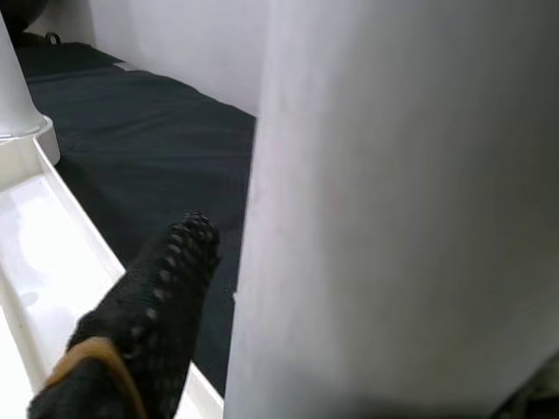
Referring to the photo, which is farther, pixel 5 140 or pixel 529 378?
pixel 5 140

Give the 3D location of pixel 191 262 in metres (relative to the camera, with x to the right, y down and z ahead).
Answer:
(-0.019, 0.013, 0.078)

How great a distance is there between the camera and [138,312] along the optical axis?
6.1cm

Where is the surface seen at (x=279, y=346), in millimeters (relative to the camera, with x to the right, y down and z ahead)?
(0, 23, 57)

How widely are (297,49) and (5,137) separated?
30.9cm

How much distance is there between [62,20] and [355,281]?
1017mm

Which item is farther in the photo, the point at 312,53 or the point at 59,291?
the point at 59,291

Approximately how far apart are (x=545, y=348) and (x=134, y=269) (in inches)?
2.88

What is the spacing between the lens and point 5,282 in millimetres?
194

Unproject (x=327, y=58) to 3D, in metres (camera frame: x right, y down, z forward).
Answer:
(0.006, -0.018, 0.044)

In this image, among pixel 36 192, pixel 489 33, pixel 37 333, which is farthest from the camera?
pixel 36 192

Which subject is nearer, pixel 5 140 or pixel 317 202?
pixel 317 202

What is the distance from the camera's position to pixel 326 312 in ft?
0.17

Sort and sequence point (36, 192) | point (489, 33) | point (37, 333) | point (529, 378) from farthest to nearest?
1. point (36, 192)
2. point (37, 333)
3. point (529, 378)
4. point (489, 33)

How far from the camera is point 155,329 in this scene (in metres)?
0.06

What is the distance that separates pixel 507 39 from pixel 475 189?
1.7 cm

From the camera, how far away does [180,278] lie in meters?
0.07

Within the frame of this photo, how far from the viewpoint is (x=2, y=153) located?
0.26 m

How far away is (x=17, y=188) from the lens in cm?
26.1

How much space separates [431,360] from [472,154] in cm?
3.3

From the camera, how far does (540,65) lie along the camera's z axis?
0.131 feet

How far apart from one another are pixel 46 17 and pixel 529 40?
1.07 metres

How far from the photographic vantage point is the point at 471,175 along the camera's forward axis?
44mm
